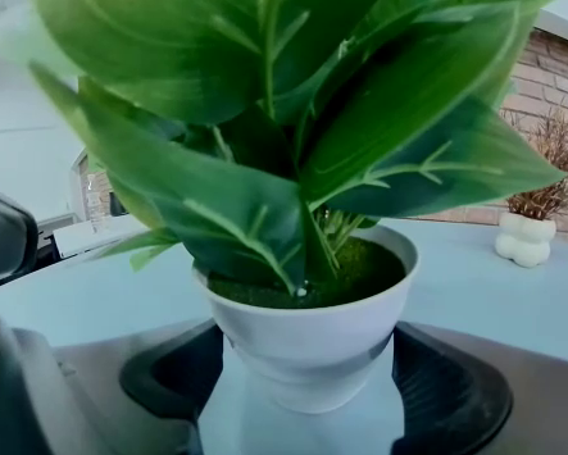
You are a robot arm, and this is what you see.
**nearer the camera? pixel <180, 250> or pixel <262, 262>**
pixel <262, 262>

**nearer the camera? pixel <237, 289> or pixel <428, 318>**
pixel <237, 289>

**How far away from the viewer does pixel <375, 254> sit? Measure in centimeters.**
about 8.5 cm

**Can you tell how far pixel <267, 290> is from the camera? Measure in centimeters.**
about 7.8 cm

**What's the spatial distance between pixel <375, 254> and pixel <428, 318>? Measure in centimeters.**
about 12.8 cm

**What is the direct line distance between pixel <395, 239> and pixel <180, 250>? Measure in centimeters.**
about 40.2 cm

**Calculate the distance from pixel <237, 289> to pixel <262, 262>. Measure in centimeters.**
about 2.1 cm

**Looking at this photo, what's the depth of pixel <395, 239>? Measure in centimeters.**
about 7.9 cm

